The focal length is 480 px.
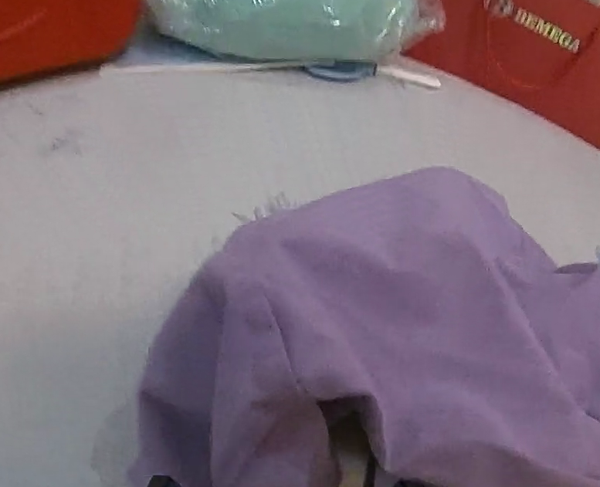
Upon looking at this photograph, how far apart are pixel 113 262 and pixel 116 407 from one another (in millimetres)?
78

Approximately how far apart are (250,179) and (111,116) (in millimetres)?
116

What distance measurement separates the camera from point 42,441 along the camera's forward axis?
0.159m

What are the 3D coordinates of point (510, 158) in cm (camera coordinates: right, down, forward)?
(17.3, -7.9, 36.9)

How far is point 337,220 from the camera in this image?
14.8 centimetres

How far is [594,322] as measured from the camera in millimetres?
148

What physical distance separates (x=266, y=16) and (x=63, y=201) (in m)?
0.199

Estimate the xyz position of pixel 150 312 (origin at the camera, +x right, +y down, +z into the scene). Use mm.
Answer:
(-69, 30, 209)

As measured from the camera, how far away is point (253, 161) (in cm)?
29.4

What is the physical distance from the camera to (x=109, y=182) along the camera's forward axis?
0.862ft

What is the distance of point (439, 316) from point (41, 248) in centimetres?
19.8

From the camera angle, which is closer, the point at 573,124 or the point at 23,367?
the point at 23,367

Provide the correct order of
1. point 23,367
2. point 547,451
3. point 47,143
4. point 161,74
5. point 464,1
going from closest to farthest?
point 547,451
point 23,367
point 47,143
point 161,74
point 464,1

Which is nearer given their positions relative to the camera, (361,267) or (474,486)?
(474,486)

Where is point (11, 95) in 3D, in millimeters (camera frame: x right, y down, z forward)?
(-221, -133, 317)

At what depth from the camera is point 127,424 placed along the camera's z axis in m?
0.172

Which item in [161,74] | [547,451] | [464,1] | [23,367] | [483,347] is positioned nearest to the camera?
[547,451]

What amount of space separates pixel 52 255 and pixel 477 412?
20.8cm

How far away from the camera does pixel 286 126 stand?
0.327 m

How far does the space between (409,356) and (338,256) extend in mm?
35

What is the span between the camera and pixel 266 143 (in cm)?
30.9

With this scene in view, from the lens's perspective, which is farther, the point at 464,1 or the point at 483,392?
the point at 464,1

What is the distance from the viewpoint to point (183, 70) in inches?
14.17
